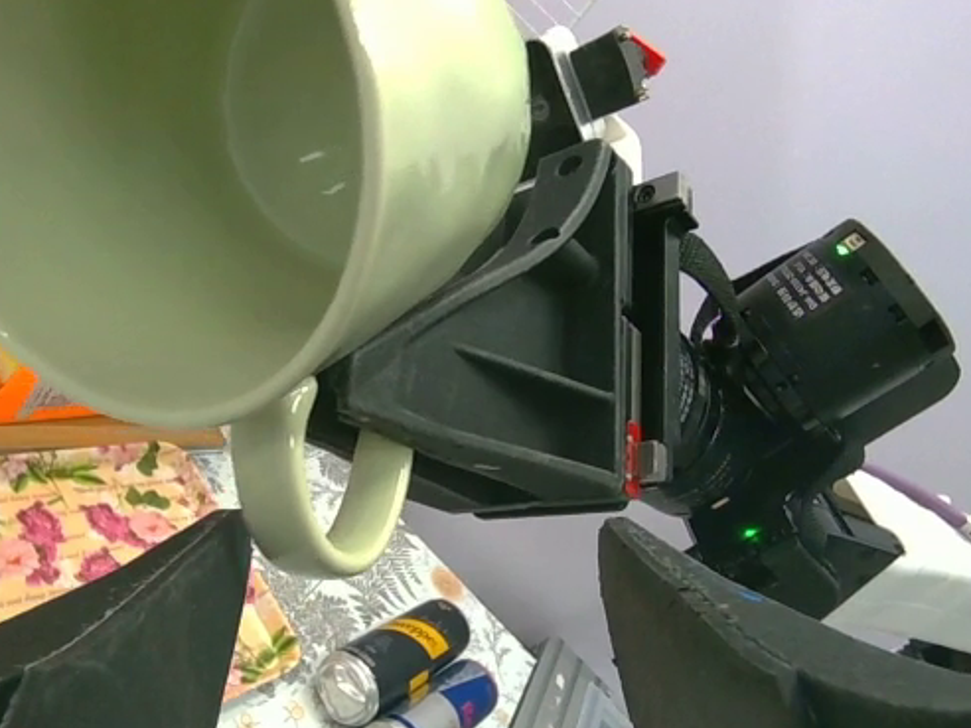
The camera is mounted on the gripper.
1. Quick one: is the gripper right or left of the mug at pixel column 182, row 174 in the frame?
Right
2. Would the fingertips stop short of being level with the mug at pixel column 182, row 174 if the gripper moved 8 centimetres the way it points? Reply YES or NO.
NO
